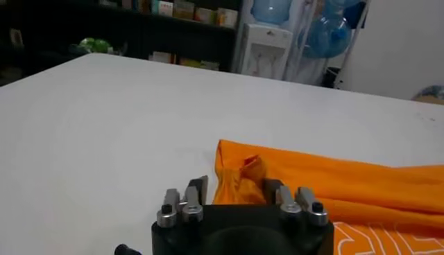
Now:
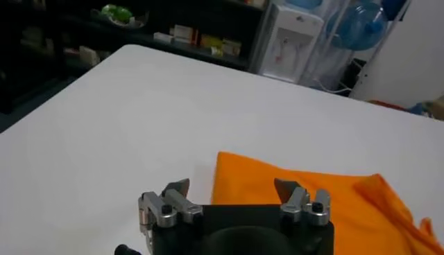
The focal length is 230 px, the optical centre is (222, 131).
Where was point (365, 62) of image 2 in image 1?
[338, 69]
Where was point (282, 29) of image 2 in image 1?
[254, 44]
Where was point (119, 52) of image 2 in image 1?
[84, 58]
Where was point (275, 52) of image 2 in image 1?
[251, 66]
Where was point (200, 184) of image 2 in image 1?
[155, 153]
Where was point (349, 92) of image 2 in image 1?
hidden
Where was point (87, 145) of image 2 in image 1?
[32, 126]
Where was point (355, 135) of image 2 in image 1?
[326, 112]
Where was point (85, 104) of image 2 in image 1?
[38, 95]
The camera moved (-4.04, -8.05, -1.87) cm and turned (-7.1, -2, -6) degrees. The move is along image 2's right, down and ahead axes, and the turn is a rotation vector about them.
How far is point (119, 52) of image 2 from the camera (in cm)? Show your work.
Match in image 1: (84, 58)
Lens distortion: small
With the camera's turn undone = (84, 58) rotated by (7.1, 2, 6) degrees = (98, 13)
Parallax in y = 13 - 52 = -39 px
Pixels from centre = 13 - 131 = -118 px
Depth = (focal length * move down - pixels from centre * move ahead) / parallax = (230 * (-8.05) - (-118) * (-1.87)) / (-39) = (-1851.5 - 220.66) / (-39) = -2072.16 / (-39) = 53.1 cm
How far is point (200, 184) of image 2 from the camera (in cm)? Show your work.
Match in image 1: (155, 153)
Lens distortion: small
With the camera's turn undone = (155, 153) rotated by (7.1, 2, 6) degrees = (163, 118)
Parallax in y = 118 - 184 = -66 px
Pixels from centre = 118 - 131 = -13 px
Depth = (focal length * move down - pixels from centre * move ahead) / parallax = (230 * (-8.05) - (-13) * (-1.87)) / (-66) = (-1851.5 - 24.31) / (-66) = -1875.81 / (-66) = 28.4 cm
